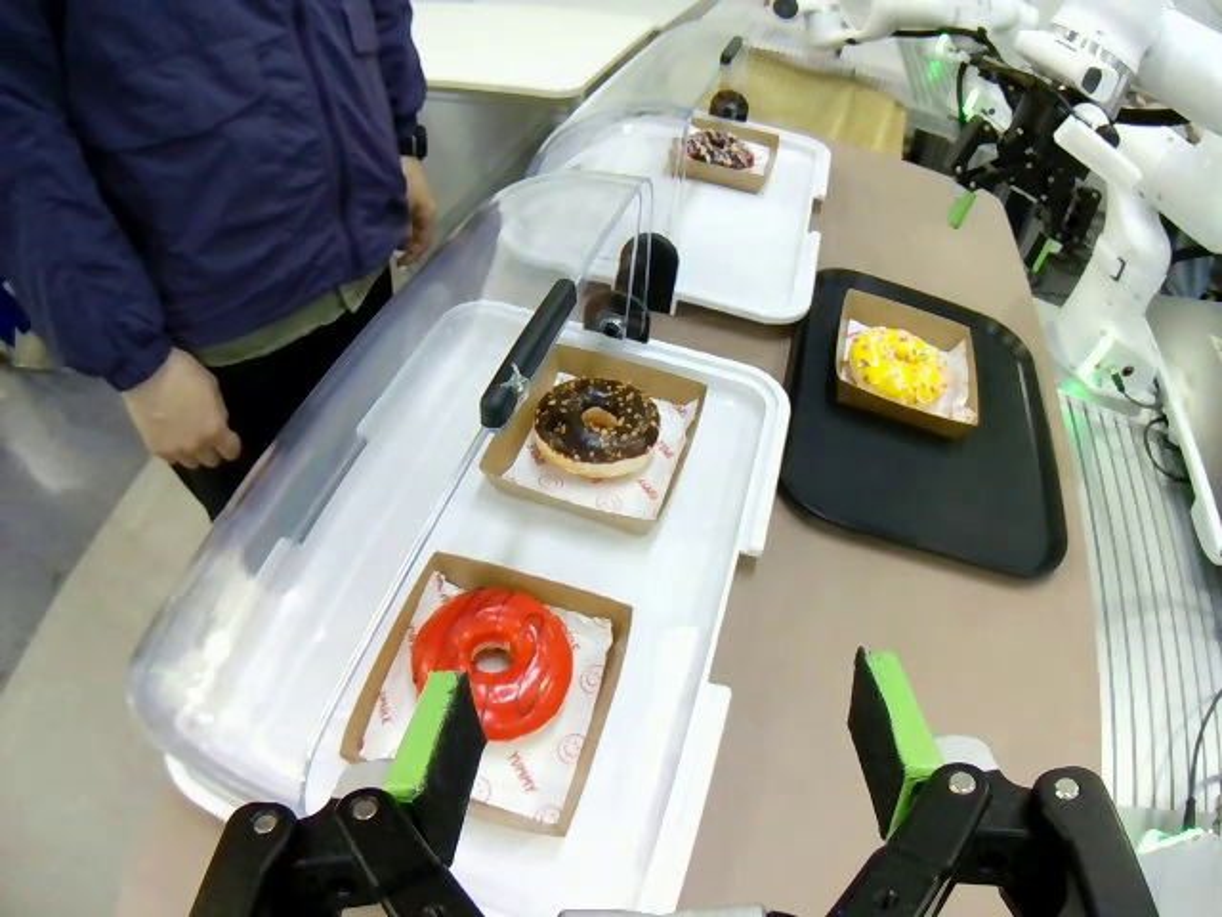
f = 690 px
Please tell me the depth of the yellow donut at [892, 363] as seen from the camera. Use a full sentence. From the lens, the yellow donut at [892, 363] is about 22.4 in away.
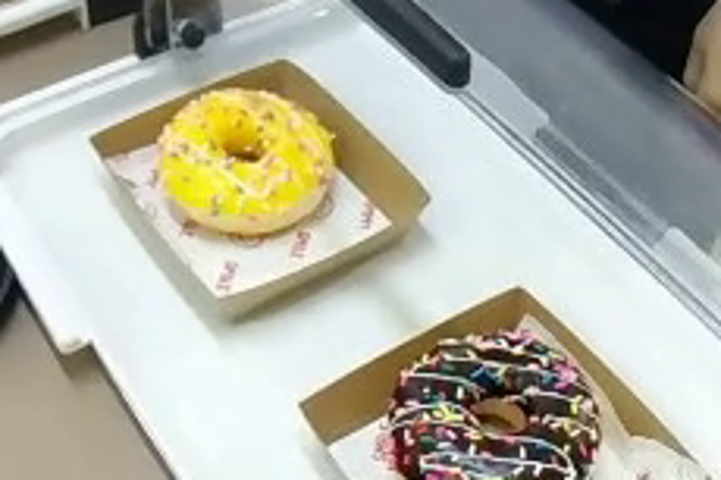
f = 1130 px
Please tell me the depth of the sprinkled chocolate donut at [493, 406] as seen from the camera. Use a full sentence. From the lens, the sprinkled chocolate donut at [493, 406] is about 18.4 in away.
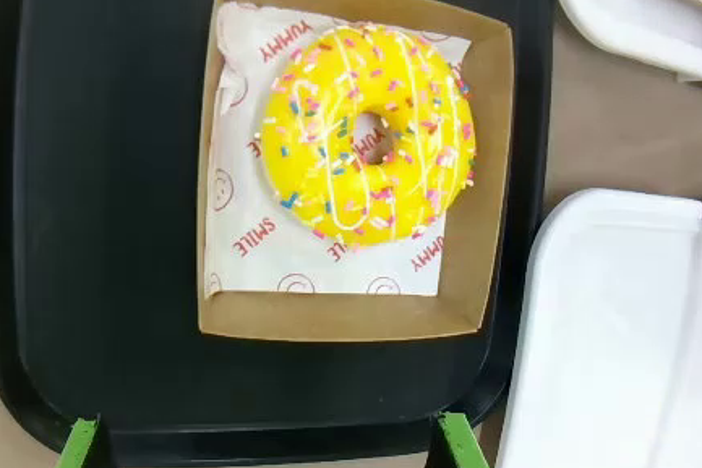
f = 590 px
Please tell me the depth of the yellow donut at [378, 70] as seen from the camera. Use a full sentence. From the lens, the yellow donut at [378, 70] is about 8.8 in away.
